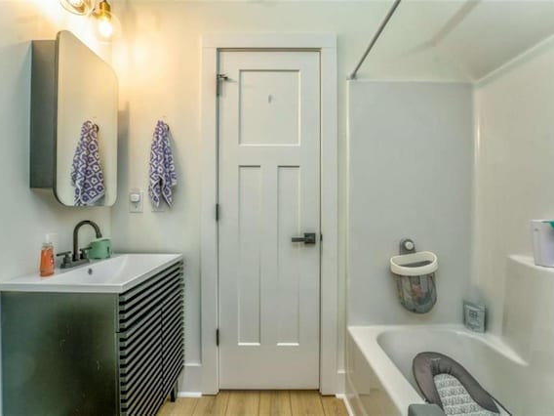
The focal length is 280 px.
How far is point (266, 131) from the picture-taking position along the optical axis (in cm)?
186

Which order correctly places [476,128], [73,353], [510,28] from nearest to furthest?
[73,353]
[510,28]
[476,128]

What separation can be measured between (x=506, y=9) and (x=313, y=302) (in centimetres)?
189

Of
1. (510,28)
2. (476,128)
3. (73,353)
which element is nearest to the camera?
(73,353)

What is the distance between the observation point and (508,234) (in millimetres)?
1534

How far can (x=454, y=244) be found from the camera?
70.7 inches

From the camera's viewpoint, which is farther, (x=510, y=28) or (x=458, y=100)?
(x=458, y=100)

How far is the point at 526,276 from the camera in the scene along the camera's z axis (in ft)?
4.60

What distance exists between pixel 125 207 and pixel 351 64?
5.75 feet

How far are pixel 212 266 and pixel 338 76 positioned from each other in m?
1.49

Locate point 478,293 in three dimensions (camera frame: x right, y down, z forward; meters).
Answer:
(1.24, 0.52, 1.74)

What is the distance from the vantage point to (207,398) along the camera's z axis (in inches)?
70.4

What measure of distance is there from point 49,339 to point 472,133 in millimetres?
2440

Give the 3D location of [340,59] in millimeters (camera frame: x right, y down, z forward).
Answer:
(417, -970, 1845)

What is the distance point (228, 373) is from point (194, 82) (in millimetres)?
1918

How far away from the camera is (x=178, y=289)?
175cm

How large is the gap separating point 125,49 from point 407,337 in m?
2.54

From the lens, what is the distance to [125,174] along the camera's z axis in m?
1.86

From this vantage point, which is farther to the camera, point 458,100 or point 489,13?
point 458,100

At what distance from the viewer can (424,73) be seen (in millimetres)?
1790

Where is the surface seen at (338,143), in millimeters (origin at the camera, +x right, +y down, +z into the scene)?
(405, -424, 1850)

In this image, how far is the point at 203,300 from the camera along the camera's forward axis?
1826mm
